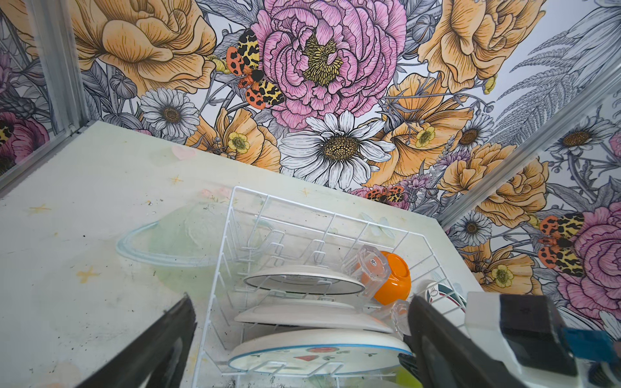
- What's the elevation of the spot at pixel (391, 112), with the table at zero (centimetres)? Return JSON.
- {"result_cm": 26.5}
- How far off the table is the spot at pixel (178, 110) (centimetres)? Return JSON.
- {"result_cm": 7.3}
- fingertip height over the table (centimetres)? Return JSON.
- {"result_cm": 28.8}
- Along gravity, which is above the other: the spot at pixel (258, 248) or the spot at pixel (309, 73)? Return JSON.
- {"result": "spot at pixel (309, 73)"}
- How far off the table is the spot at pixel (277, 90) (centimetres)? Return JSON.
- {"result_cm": 20.3}
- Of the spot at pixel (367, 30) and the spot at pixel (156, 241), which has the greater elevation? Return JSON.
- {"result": "spot at pixel (367, 30)"}
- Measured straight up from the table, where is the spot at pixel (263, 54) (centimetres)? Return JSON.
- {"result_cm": 26.0}
